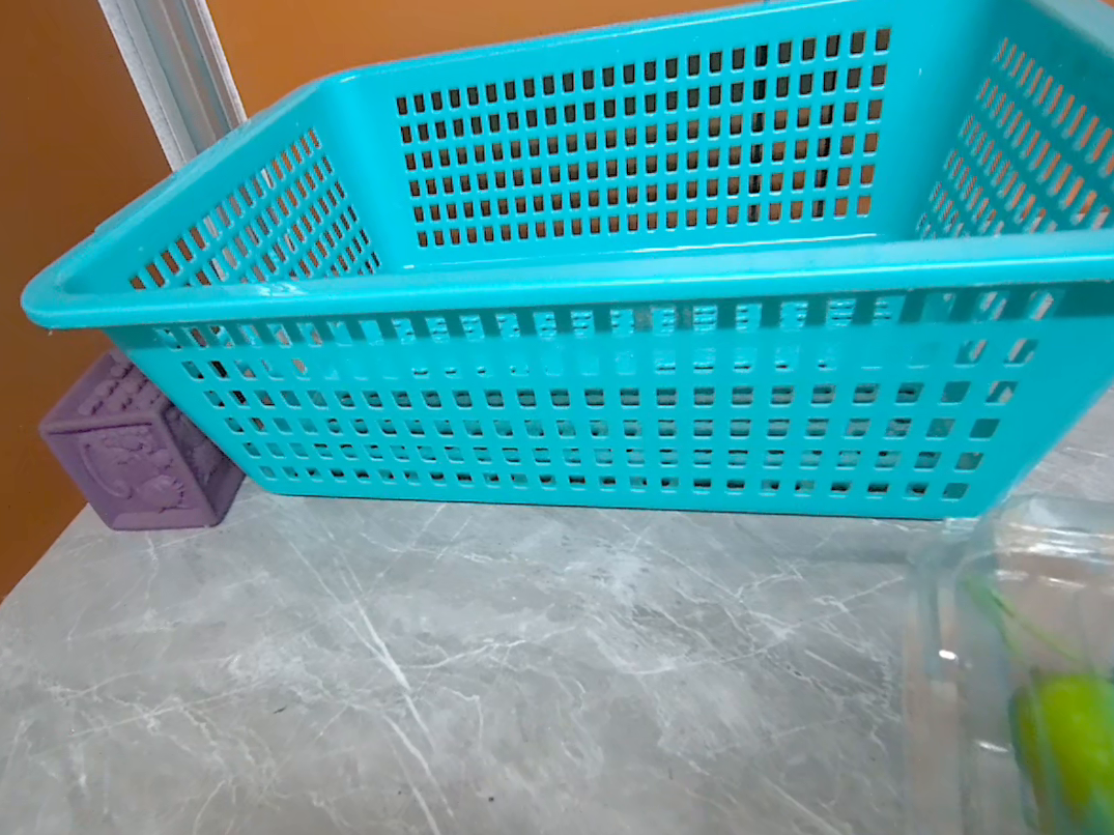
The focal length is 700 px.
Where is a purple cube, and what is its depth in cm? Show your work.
Location: (155, 480)
Edges: (69, 393), (204, 526)
Size in the image = √((204 − 69)² + (526 − 393)²) = 190 px
Actual size ≈ 7.6 cm
Depth = focal length × actual size ÷ size in the image = 700 × 7.6 ÷ 190 = 28.0 cm
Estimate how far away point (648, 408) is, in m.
0.218
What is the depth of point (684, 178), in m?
0.381
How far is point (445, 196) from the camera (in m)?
0.425
